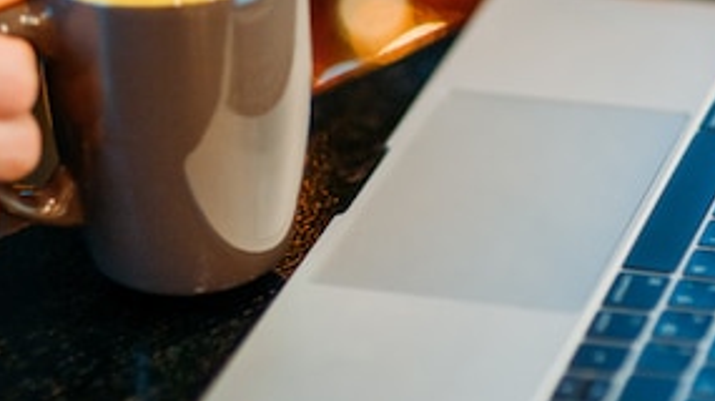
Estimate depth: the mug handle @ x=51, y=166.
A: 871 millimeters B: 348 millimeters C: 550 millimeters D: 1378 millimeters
A
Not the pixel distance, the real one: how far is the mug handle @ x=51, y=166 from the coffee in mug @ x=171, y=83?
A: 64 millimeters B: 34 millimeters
A
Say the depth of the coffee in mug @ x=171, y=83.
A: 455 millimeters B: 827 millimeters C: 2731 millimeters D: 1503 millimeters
B
